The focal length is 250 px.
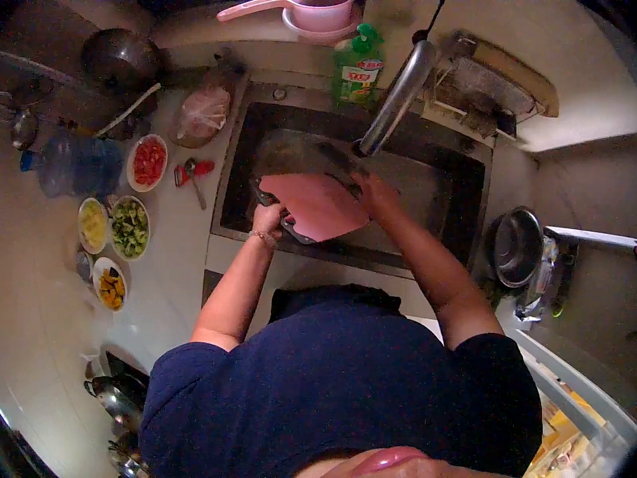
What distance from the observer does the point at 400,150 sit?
64.2 cm

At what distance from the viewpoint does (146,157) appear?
1.837 feet

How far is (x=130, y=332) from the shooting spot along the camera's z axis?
2.077 ft

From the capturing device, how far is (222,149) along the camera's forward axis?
0.59 metres

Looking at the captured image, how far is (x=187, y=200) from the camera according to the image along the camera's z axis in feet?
1.99

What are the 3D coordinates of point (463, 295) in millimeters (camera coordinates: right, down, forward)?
(205, 79, 298)

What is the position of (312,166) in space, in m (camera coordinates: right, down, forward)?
(-0.018, -0.226, 0.753)

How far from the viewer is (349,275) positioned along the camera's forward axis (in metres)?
0.59

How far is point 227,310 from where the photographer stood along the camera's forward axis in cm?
36.3

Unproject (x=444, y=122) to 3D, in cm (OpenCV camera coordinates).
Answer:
(28.9, -26.9, 46.7)

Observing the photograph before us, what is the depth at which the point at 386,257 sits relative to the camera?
632 millimetres

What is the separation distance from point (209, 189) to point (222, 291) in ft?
1.11

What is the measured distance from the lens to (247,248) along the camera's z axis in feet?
1.37
